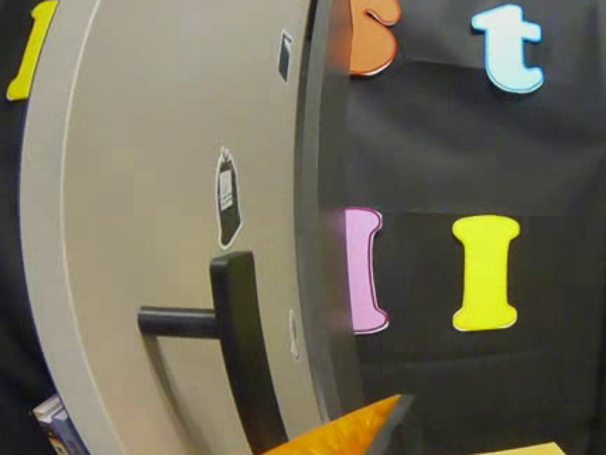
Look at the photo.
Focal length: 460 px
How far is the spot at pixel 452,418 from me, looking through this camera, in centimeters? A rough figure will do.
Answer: 100 centimeters
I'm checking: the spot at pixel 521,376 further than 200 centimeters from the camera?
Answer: no
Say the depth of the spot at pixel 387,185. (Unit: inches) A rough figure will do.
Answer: 38 inches
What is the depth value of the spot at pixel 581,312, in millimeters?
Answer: 934 millimeters
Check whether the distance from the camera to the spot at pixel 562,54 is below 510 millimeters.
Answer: no
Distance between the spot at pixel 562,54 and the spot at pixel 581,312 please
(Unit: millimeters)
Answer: 751 millimeters
